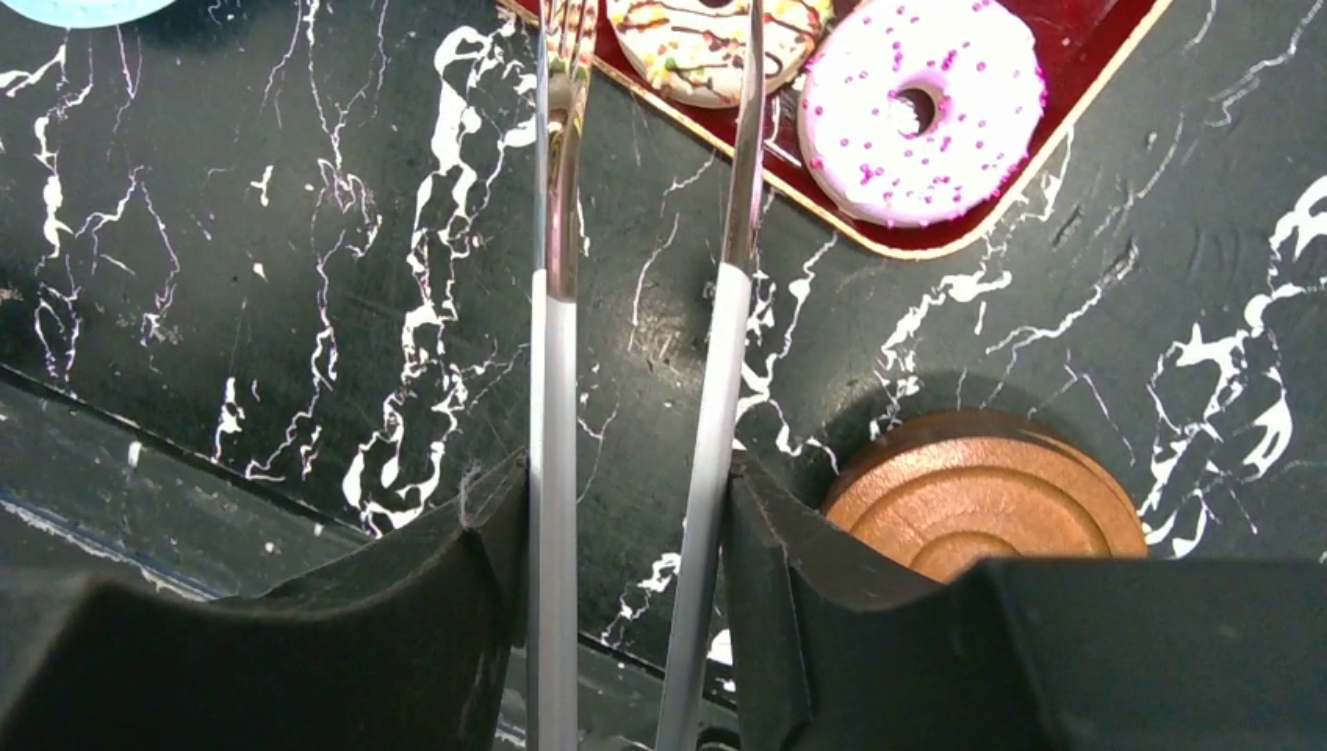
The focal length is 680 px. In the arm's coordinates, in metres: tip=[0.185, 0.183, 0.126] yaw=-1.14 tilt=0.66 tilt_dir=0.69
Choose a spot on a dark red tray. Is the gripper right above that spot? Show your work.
Dark red tray: pixel (1089, 32)
Where the gripper would land: (700, 358)
Error right in the picture: about 0.120 m
Error up in the picture: about 0.106 m
Picture right, in the arm's axes = (cos(yaw), sin(yaw)) = (cos(-1.14), sin(-1.14)) = (0.418, -0.909)
Picture up, in the arm's axes = (-sin(yaw), cos(yaw)) = (0.909, 0.418)
Move = error right * picture right + error up * picture up = 0.120 * (0.418, -0.909) + 0.106 * (0.909, 0.418) = (0.147, -0.065) m
Target = tip + move = (0.185, 0.183) + (0.147, -0.065) = (0.332, 0.118) m
Length of the move = sqrt(0.147^2 + (-0.065)^2) = 0.161 m
Lined up (within 0.02 m)? 0.161 >= 0.02, so no
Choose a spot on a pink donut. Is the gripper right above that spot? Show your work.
Pink donut: pixel (924, 61)
Where the gripper would land: (700, 358)
Error right in the picture: about 0.069 m
Error up in the picture: about 0.094 m
Picture right, in the arm's axes = (cos(yaw), sin(yaw)) = (cos(-1.14), sin(-1.14)) = (0.418, -0.909)
Picture up, in the arm's axes = (-sin(yaw), cos(yaw)) = (0.909, 0.418)
Move = error right * picture right + error up * picture up = 0.069 * (0.418, -0.909) + 0.094 * (0.909, 0.418) = (0.114, -0.023) m
Target = tip + move = (0.185, 0.183) + (0.114, -0.023) = (0.299, 0.160) m
Length of the move = sqrt(0.114^2 + (-0.023)^2) = 0.116 m
Lined up (within 0.02 m)? 0.116 >= 0.02, so no
